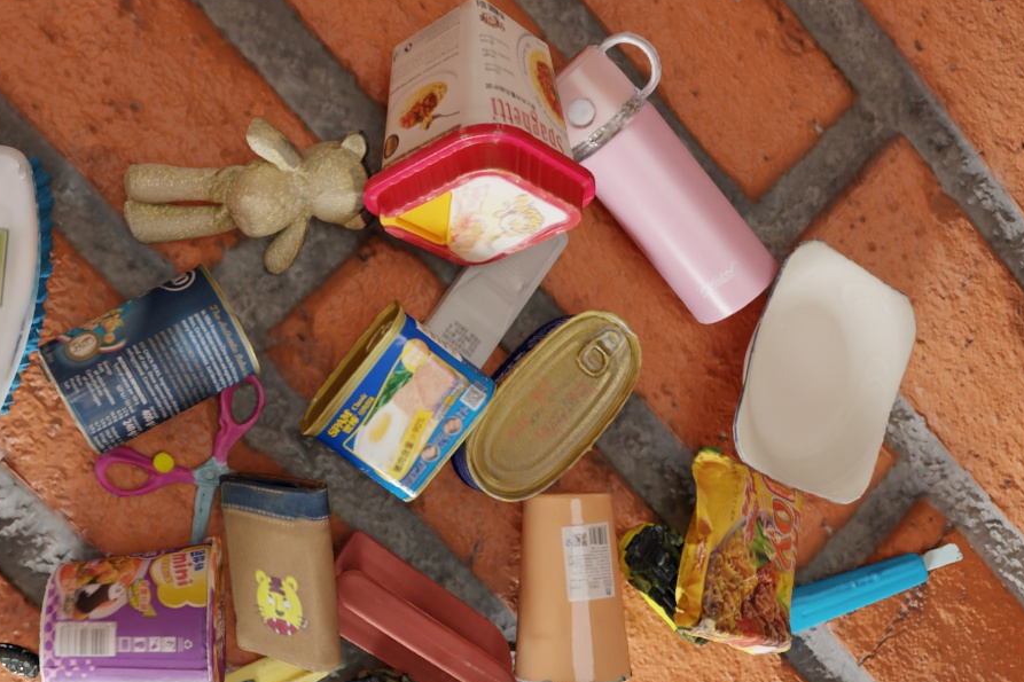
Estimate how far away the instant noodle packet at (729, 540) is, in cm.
72.4
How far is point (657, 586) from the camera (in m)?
0.724
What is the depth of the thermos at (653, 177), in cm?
70.7
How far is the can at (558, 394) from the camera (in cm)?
70.5
